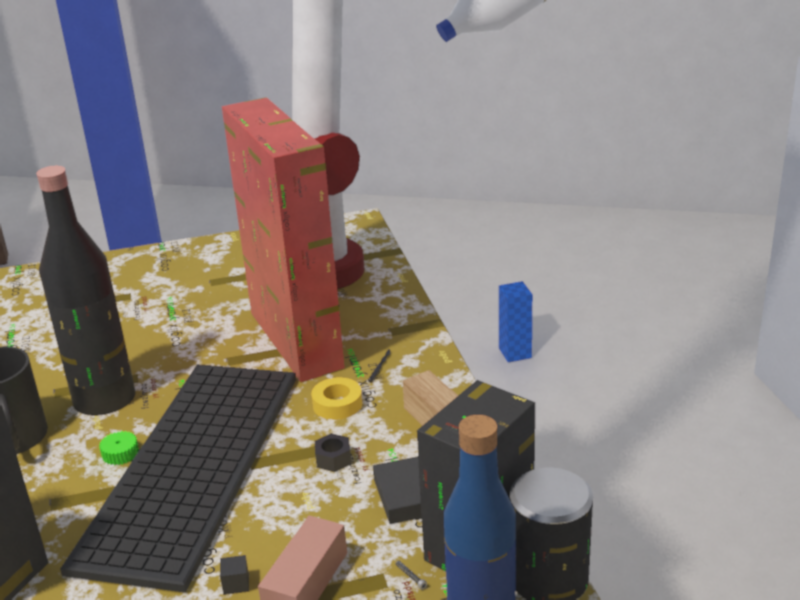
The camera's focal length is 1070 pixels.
Estimate how far from the lens the spot at (311, 198) is.
Answer:
121 cm.
Estimate how far from the lens the bolt at pixel (414, 577) is.
Answer:
102 cm.
Estimate how far from the lens the spot at (46, 334) is.
Answer:
145 cm.
Estimate how far from the lens the block at pixel (306, 562) is.
Answer:
100 cm.
Estimate how far from the lens the bottle at pixel (479, 520) is.
Answer:
87 cm.
